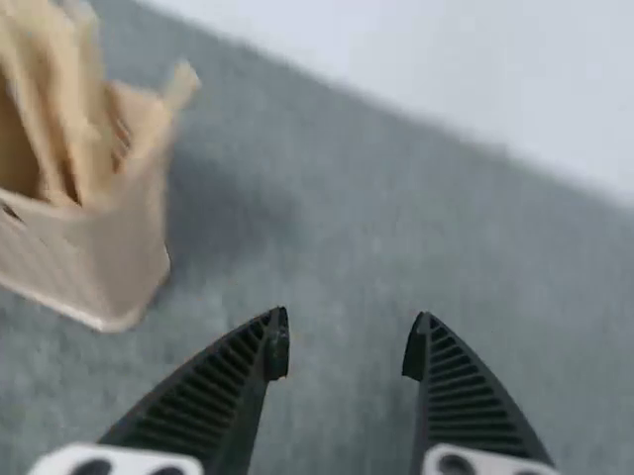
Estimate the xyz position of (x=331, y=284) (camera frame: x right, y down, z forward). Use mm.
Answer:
(15, 40, 359)

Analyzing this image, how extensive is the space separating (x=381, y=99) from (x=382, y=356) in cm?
27.4

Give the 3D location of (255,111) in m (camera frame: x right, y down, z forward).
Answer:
(-0.054, -0.117, 0.428)

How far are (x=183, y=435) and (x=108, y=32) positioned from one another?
1.491ft

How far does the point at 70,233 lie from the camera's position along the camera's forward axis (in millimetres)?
209

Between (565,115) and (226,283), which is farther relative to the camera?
(565,115)

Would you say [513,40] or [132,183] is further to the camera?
[513,40]

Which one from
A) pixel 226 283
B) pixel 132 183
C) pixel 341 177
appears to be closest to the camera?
pixel 132 183

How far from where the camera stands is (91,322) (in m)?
0.304

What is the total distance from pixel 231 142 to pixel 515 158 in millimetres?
297

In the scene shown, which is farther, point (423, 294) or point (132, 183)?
point (423, 294)

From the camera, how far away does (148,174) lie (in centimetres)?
23.4

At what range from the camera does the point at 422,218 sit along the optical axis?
1.351ft

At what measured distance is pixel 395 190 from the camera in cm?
42.1

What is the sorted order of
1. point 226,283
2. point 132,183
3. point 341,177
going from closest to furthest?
point 132,183 → point 226,283 → point 341,177

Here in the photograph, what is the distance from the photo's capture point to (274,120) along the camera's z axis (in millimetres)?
428

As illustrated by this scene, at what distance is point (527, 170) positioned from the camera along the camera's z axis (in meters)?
0.473

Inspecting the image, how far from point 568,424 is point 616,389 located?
0.063 m

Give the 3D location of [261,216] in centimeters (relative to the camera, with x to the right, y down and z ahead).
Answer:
(-4.3, -1.5, 37.4)

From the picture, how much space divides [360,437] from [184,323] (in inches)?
5.70

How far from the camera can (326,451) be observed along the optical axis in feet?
0.981

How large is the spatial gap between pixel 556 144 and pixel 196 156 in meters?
0.371

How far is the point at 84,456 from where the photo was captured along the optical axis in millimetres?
72
